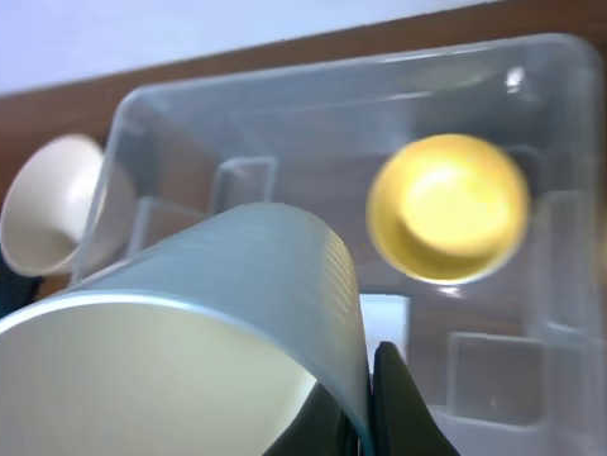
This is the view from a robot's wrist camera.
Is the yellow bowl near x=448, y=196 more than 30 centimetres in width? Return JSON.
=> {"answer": false}
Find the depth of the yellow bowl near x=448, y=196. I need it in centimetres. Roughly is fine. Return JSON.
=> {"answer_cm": 33}
